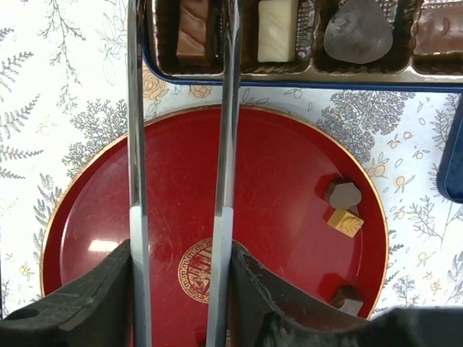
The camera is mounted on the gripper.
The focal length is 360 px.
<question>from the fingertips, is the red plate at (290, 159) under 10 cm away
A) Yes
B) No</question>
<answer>B</answer>
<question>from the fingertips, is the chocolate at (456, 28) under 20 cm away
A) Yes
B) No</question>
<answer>A</answer>
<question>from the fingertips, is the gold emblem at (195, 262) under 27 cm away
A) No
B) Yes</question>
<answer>B</answer>
